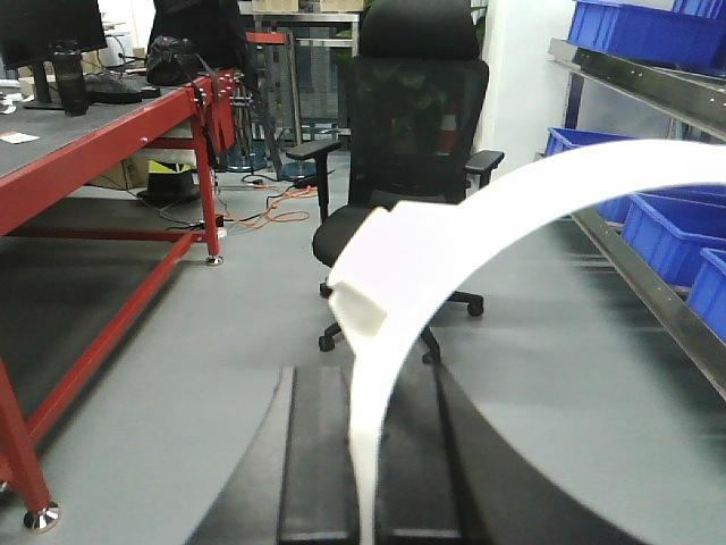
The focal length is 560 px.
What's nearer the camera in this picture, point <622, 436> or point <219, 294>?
Point <622, 436>.
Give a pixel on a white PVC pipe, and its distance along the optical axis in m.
<533, 199>, 0.09 meters
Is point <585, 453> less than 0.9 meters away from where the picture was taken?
No.
